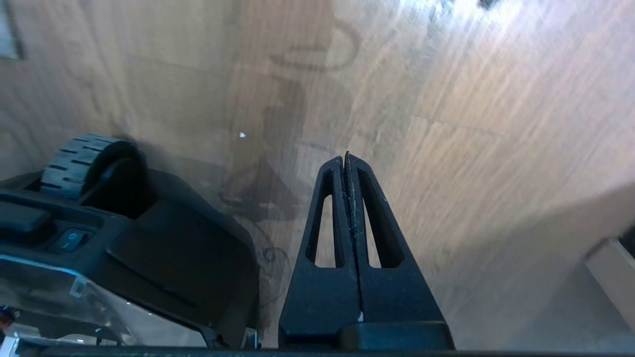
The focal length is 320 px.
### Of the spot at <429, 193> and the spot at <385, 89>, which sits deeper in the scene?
The spot at <429, 193>.

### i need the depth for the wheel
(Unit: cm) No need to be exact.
Approx. 40 cm.

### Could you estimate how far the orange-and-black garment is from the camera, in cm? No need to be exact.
Not in frame.

